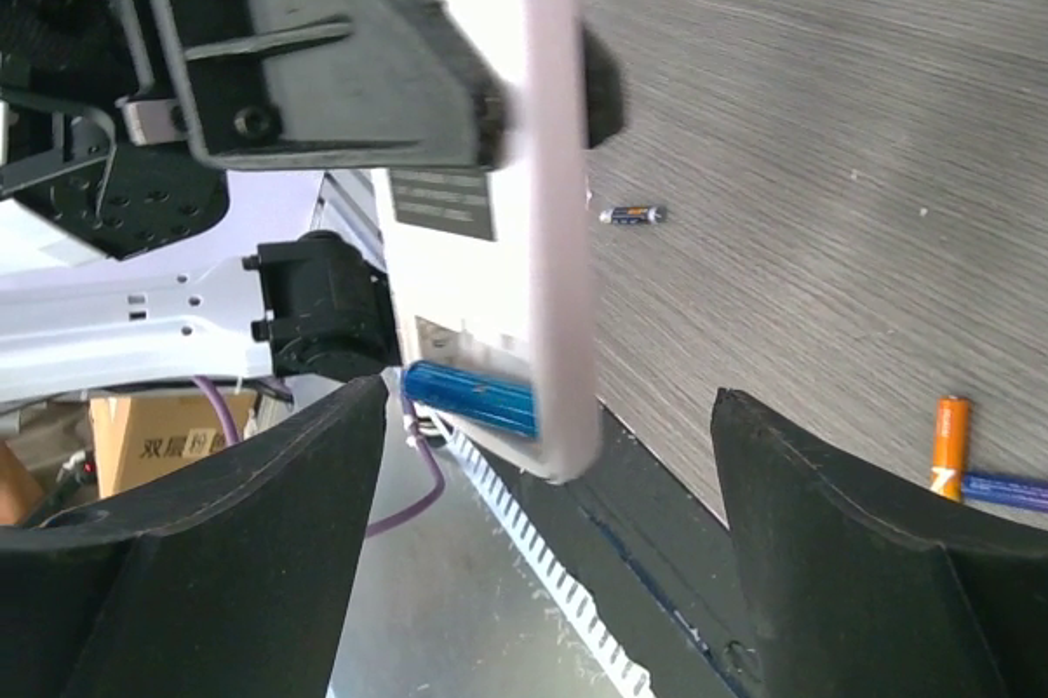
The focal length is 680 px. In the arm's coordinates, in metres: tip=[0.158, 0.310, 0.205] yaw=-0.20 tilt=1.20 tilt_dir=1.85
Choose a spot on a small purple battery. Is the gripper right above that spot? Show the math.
Small purple battery: at (1031, 496)
Going straight down, the gripper lands at: (547, 396)
Gap right in the picture ≈ 0.038 m
Gap up in the picture ≈ -0.035 m
Picture right, in the arm's axes = (cos(yaw), sin(yaw)) = (cos(-0.20), sin(-0.20)) = (0.980, -0.199)
Picture up, in the arm's axes = (-sin(yaw), cos(yaw)) = (0.199, 0.980)
Move = gap right · picture right + gap up · picture up = 0.038 · (0.980, -0.199) + (-0.035) · (0.199, 0.980) = (0.030, -0.042) m
New position = tip + move = (0.158, 0.310) + (0.030, -0.042) = (0.188, 0.268) m
Length of the move = √(0.030² + (-0.042)²) = 0.052 m
Lined up (within 0.02 m)? 0.052 ≥ 0.02, so no
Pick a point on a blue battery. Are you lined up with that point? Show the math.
Blue battery: at (481, 397)
Going straight down, the gripper lands at: (547, 396)
Gap right in the picture ≈ 0.004 m
Gap up in the picture ≈ 0.000 m
Picture right, in the arm's axes = (cos(yaw), sin(yaw)) = (cos(-0.20), sin(-0.20)) = (0.980, -0.199)
Picture up, in the arm's axes = (-sin(yaw), cos(yaw)) = (0.199, 0.980)
Move = gap right · picture right + gap up · picture up = 0.004 · (0.980, -0.199) + 0.000 · (0.199, 0.980) = (0.004, -0.001) m
New position = tip + move = (0.158, 0.310) + (0.004, -0.001) = (0.162, 0.309) m
Length of the move = √(0.004² + (-0.001)²) = 0.004 m
Lined up (within 0.02 m)? 0.004 < 0.02, so yes
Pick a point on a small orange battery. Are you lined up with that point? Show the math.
Small orange battery: at (953, 409)
Going straight down, the gripper lands at: (547, 396)
Gap right in the picture ≈ 0.016 m
Gap up in the picture ≈ -0.006 m
Picture right, in the arm's axes = (cos(yaw), sin(yaw)) = (cos(-0.20), sin(-0.20)) = (0.980, -0.199)
Picture up, in the arm's axes = (-sin(yaw), cos(yaw)) = (0.199, 0.980)
Move = gap right · picture right + gap up · picture up = 0.016 · (0.980, -0.199) + (-0.006) · (0.199, 0.980) = (0.014, -0.009) m
New position = tip + move = (0.158, 0.310) + (0.014, -0.009) = (0.172, 0.301) m
Length of the move = √(0.014² + (-0.009)²) = 0.017 m
Lined up (within 0.02 m)? 0.017 < 0.02, so yes
